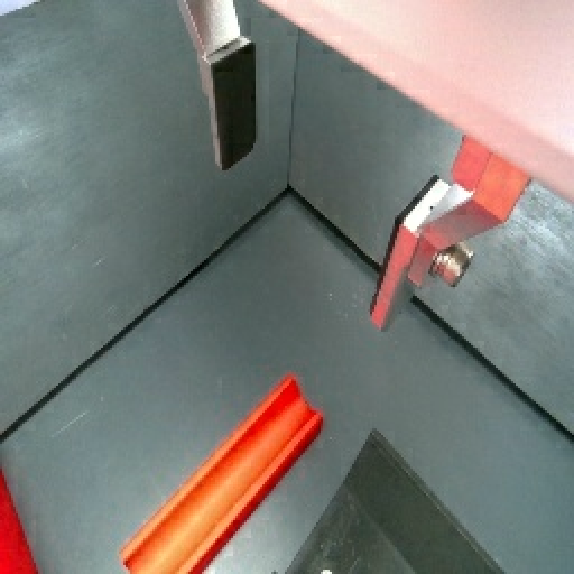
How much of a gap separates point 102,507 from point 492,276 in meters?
0.35

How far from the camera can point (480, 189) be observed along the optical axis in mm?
97

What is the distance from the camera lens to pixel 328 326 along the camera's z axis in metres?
0.33

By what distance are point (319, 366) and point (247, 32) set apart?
272 mm

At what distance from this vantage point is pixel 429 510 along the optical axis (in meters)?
0.23

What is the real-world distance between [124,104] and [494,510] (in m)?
0.39

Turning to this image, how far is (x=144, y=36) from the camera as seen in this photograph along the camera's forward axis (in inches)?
12.53

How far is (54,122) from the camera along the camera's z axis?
11.28 inches

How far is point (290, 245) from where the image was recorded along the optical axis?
14.88 inches

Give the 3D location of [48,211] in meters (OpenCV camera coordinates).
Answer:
(-0.191, -0.048, 0.287)

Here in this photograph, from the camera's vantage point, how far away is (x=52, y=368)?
0.959 feet

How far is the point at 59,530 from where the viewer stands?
0.25 meters

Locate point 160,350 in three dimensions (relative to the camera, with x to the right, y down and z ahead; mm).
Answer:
(-109, 42, 319)

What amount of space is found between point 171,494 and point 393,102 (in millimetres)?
333

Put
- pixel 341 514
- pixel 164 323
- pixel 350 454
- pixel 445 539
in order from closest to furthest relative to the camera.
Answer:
pixel 445 539, pixel 341 514, pixel 350 454, pixel 164 323

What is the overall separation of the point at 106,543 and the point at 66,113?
0.26 meters

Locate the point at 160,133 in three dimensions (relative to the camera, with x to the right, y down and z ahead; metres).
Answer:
(-0.113, -0.110, 0.329)

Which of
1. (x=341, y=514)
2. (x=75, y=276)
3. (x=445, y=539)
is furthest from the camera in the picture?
(x=75, y=276)

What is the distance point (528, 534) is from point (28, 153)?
43.6 cm

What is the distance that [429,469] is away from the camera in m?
0.27

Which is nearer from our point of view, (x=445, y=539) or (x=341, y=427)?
(x=445, y=539)

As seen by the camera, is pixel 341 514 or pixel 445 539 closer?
pixel 445 539

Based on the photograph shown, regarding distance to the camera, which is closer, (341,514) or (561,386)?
(341,514)
